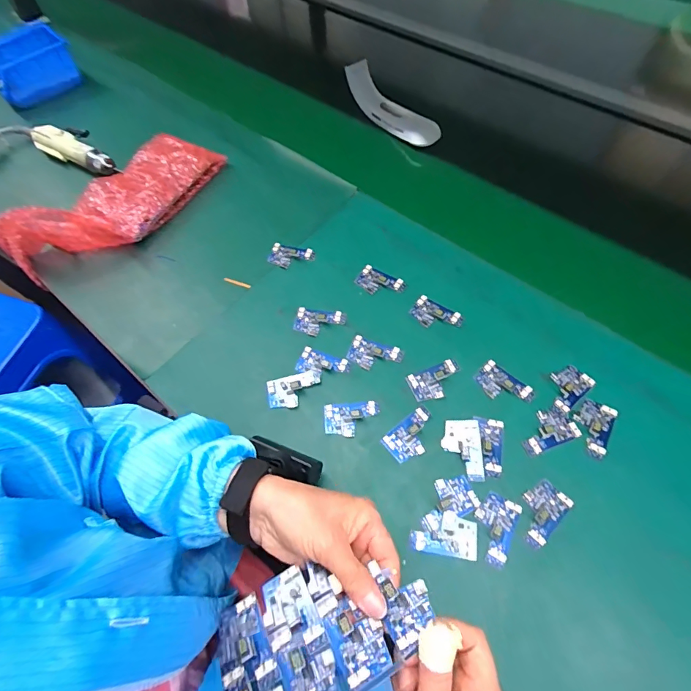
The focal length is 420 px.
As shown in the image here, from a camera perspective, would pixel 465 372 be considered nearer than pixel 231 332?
Yes

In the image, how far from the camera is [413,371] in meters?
0.460

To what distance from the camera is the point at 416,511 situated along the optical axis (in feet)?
1.278

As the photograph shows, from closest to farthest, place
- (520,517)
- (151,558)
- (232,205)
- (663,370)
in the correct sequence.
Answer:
(151,558)
(520,517)
(663,370)
(232,205)

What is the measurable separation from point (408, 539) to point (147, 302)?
423mm

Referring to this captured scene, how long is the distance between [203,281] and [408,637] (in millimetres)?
450

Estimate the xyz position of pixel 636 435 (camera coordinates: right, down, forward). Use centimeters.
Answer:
(29.0, 9.0, 41.4)

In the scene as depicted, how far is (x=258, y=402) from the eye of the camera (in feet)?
1.494

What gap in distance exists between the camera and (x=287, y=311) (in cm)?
50.6

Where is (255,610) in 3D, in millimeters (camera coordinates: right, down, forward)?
(-68, 200, 314)

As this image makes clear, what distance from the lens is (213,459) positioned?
0.336 metres

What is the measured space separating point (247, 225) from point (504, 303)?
1.184 ft

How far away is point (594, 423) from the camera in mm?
420

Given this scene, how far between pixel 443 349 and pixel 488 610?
250 mm

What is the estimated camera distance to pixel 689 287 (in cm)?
50.2

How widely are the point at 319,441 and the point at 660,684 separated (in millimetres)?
340

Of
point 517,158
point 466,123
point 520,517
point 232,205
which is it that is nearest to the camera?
point 520,517

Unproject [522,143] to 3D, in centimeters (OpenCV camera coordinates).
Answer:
(84.2, -96.4, 197.7)

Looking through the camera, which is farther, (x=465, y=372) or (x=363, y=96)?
(x=363, y=96)

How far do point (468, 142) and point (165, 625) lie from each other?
2166mm

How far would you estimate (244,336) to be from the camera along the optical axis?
505mm

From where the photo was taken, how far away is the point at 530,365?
0.453 meters

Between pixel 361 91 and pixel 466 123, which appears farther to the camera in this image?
pixel 466 123
